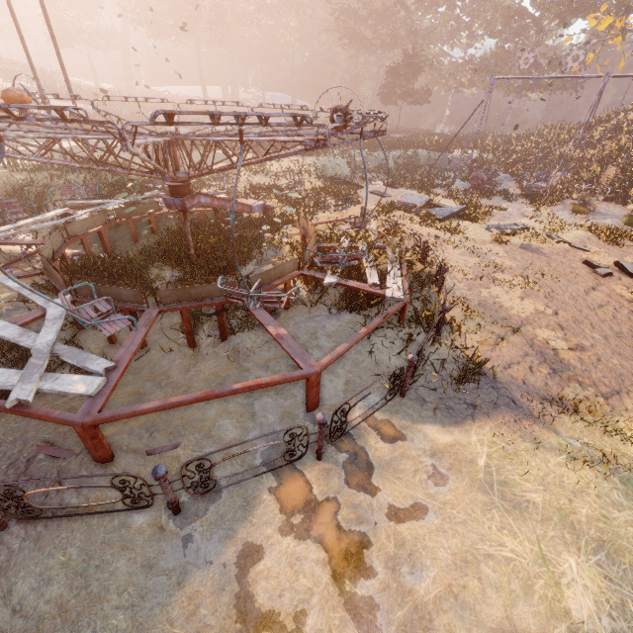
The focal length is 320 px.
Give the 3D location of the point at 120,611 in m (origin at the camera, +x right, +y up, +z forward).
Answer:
(-2.02, -3.04, 3.26)

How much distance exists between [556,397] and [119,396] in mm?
7931

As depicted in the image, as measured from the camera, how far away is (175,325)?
7855 millimetres

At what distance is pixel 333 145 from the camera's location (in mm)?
6758

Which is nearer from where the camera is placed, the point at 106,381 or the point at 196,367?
the point at 106,381

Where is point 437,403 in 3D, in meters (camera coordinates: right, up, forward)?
(2.17, -1.55, 5.68)

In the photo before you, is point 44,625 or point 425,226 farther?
point 425,226

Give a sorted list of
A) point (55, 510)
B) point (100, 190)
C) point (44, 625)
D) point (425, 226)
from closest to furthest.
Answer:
point (44, 625) < point (55, 510) < point (425, 226) < point (100, 190)

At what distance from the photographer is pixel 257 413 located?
17.7ft

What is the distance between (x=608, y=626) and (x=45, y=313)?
9129 millimetres

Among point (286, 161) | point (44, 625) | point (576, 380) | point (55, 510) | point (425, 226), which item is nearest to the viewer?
point (44, 625)

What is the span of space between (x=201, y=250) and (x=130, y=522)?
735cm

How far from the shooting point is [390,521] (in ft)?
13.4

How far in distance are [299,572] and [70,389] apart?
382 cm

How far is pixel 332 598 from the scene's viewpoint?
11.2 ft

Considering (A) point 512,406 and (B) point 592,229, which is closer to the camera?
(A) point 512,406

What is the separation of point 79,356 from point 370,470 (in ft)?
15.7

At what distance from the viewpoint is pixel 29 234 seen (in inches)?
439

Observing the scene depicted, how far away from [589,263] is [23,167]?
2508cm

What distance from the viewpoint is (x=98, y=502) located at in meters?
3.78

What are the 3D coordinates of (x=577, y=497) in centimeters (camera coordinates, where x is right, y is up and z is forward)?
(348, -242, 422)

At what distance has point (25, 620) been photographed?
3172mm

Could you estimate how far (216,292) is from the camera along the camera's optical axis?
6.48 metres
